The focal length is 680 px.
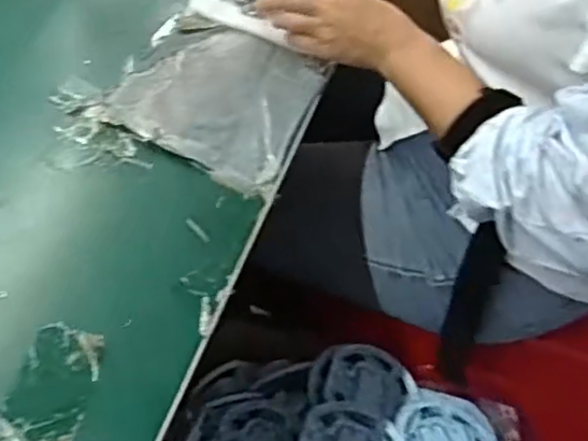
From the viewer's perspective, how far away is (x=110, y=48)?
605mm

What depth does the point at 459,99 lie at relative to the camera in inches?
23.55

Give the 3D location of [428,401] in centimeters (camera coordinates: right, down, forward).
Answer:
(13.9, 19.2, 84.4)

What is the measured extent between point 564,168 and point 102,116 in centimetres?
34.8

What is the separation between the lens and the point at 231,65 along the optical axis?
634 millimetres

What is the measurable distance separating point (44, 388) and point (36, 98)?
262 mm

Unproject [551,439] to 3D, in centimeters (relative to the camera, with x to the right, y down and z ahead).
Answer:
(29.2, 24.8, 94.2)

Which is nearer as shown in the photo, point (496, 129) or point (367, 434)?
point (496, 129)

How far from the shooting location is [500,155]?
0.560 meters

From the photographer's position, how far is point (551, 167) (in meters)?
0.538

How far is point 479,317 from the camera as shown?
2.495ft

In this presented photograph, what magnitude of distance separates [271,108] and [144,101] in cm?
11.5

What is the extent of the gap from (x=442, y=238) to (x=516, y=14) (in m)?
0.240

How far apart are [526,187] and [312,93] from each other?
196mm

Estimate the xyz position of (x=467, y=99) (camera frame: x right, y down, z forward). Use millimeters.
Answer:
(139, -104, 595)

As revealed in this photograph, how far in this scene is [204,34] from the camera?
65.5 centimetres

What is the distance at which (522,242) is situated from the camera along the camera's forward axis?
57.7 cm

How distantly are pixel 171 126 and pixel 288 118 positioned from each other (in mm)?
108

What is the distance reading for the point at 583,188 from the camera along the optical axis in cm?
51.8
